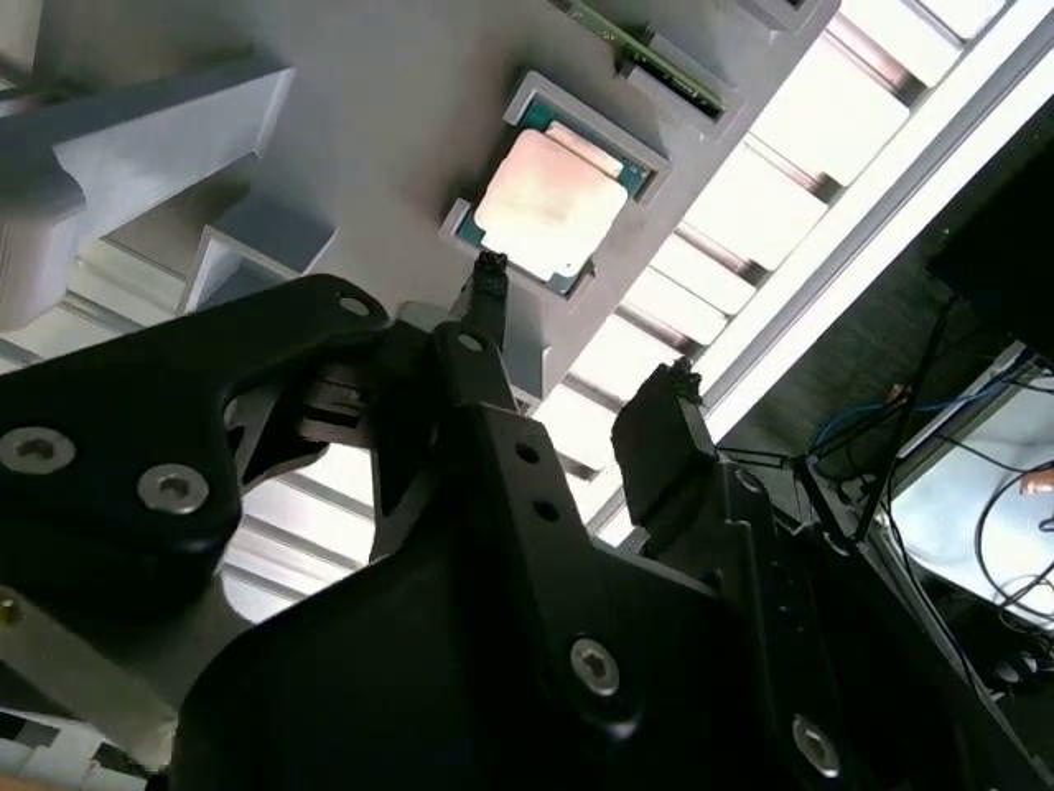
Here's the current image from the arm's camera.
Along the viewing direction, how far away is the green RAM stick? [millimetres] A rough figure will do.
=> 193 mm
